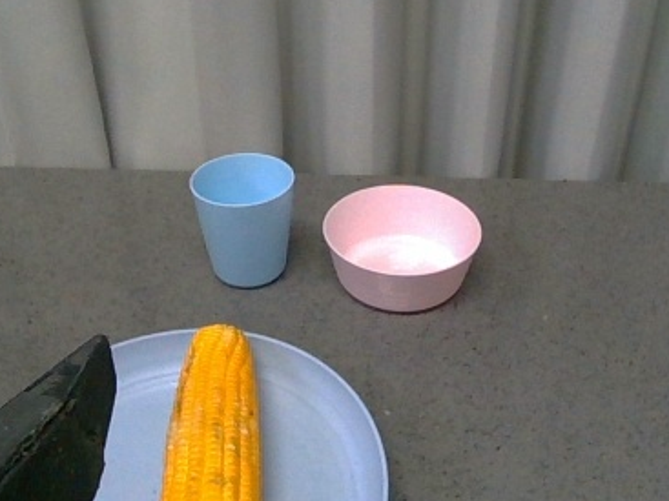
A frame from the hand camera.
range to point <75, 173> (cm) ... 71.4
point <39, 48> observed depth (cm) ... 64.7
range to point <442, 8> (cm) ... 64.7
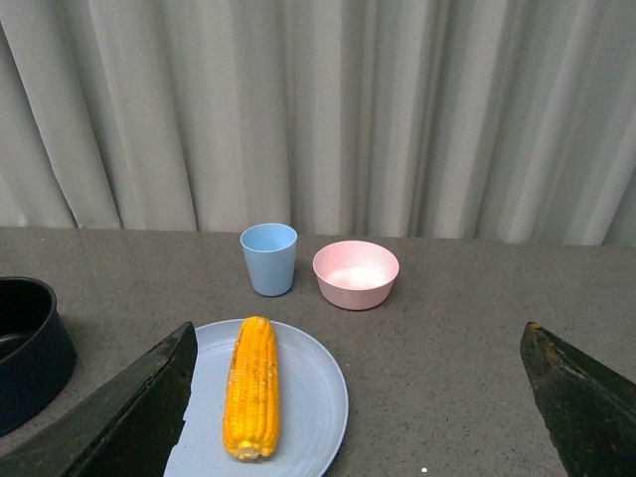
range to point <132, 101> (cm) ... 60.2
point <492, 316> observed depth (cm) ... 52.1
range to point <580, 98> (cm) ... 59.7
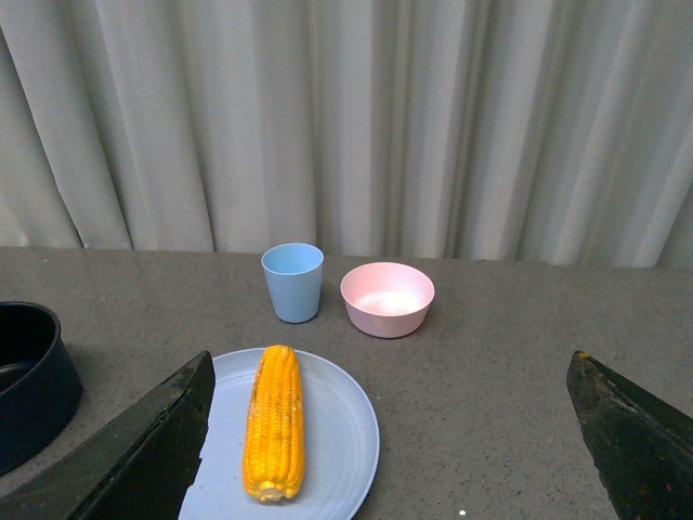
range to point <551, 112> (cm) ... 62.2
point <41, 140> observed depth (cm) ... 62.2
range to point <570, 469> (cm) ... 37.9
